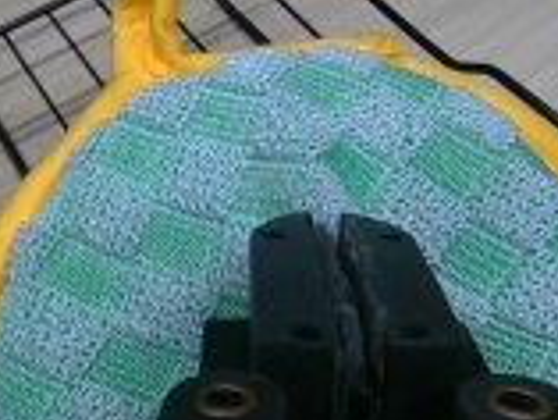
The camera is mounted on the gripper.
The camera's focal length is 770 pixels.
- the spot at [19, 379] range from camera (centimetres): 11.8
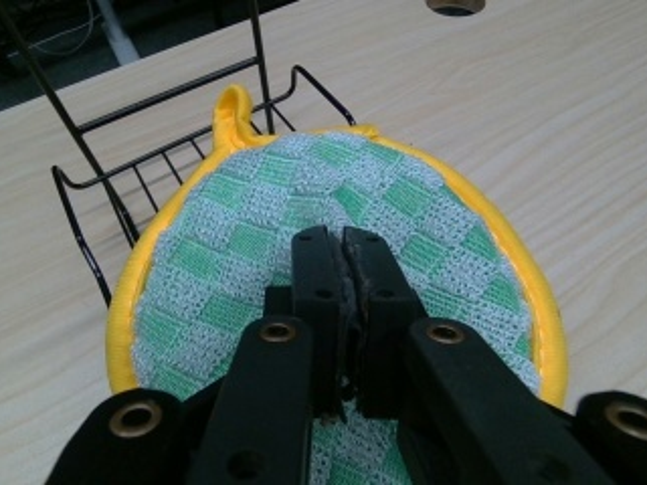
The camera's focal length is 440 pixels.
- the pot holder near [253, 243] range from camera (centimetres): 13.0
